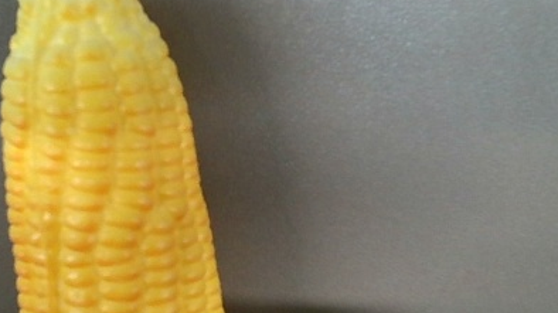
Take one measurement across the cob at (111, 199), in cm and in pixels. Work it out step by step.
True span ≈ 4.1 cm
Endpoints: (8, 212), (202, 188)
Apparent span = √((202 - 8)² + (212 - 188)²) = 195 px
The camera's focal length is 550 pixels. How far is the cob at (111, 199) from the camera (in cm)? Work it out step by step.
Depth = focal length × true span / apparent span = 550 × 4.1 / 195 = 11.6 cm
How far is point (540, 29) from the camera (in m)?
0.135
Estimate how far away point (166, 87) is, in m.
0.111
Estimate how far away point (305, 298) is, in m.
0.156
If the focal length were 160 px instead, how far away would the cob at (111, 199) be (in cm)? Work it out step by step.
Depth = focal length × true span / apparent span = 160 × 4.1 / 195 = 3.4 cm
